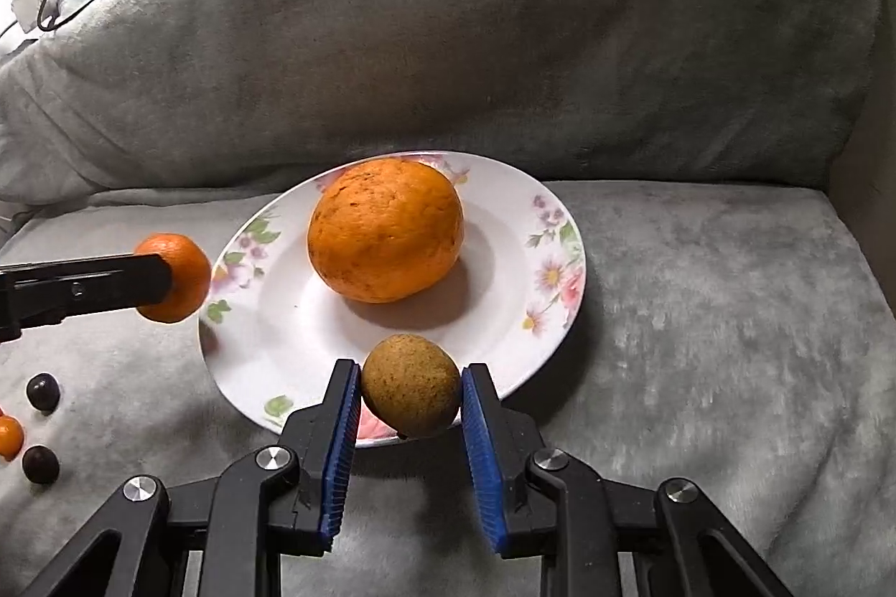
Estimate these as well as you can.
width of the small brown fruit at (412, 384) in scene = 2.9 cm
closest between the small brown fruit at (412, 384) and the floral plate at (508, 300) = the small brown fruit
